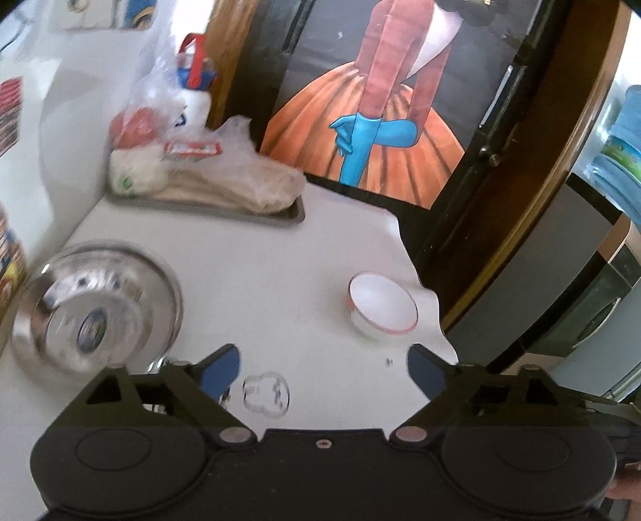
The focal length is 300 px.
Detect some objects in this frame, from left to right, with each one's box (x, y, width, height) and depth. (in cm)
1. round metal tray: [12, 242, 171, 142]; 21.6 cm
2. rectangular metal tray: [106, 187, 200, 40]; 44.4 cm
3. clear plastic bag: [109, 143, 60, 53]; 31.5 cm
4. clear plastic bag: [110, 42, 75, 107]; 31.9 cm
5. clear plastic bag: [165, 116, 141, 98]; 37.5 cm
6. white plastic bottle: [177, 33, 40, 95]; 34.5 cm
7. painting of woman: [261, 0, 236, 208]; 75.4 cm
8. white bowl: [347, 272, 72, 68]; 35.3 cm

